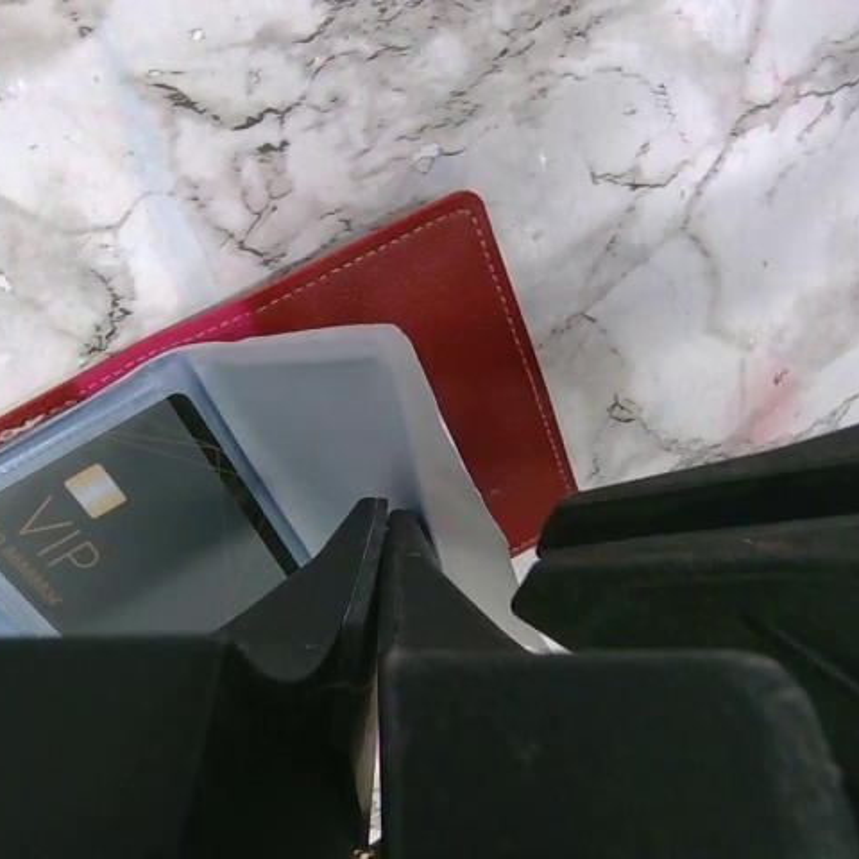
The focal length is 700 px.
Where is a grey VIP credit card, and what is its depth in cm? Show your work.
Location: (138, 535)
Edge pixels: (33, 606), (238, 474)
Apparent size = sqrt((238 - 33)^2 + (606 - 474)^2) = 244 px
True size ≈ 5.4 cm
Depth = focal length * true size / apparent size = 700 * 5.4 / 244 = 15.5 cm
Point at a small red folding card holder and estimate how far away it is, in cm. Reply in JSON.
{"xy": [425, 276], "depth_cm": 17.7}
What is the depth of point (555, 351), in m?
0.206
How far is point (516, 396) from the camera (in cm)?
20.2
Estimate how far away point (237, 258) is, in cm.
16.1
